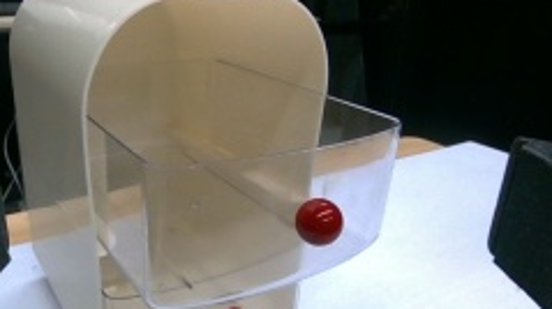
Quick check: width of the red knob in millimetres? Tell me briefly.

It's about 16 millimeters across.

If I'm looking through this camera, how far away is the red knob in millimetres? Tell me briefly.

Maybe 178 millimeters.

